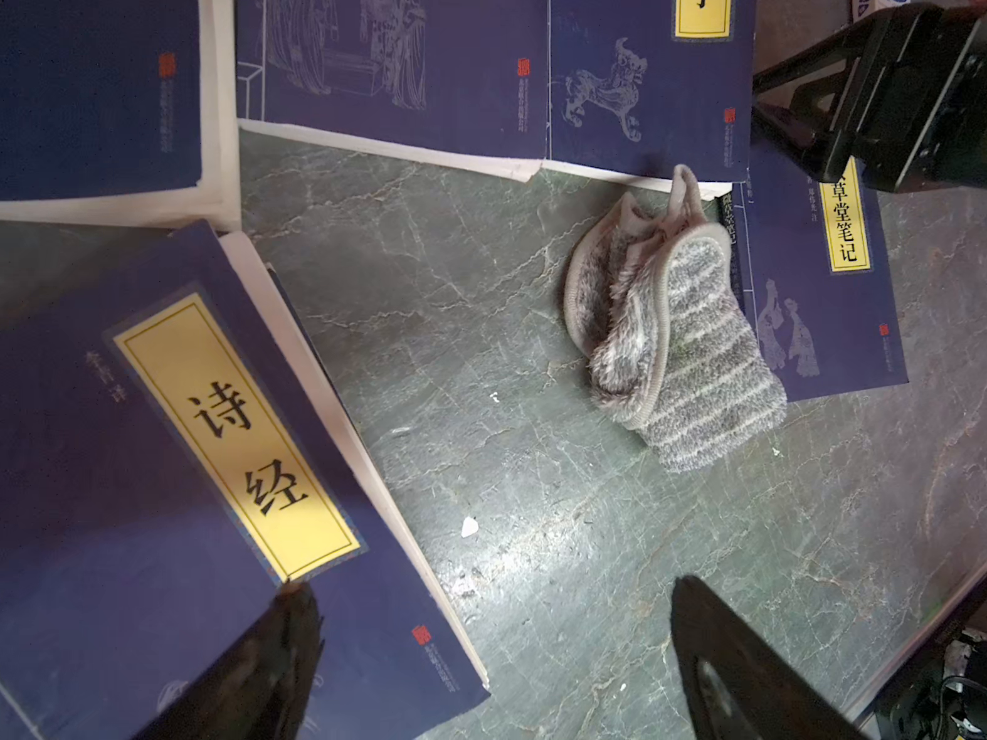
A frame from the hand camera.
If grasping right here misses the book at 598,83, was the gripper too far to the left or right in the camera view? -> left
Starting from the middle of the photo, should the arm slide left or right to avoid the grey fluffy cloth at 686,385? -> left
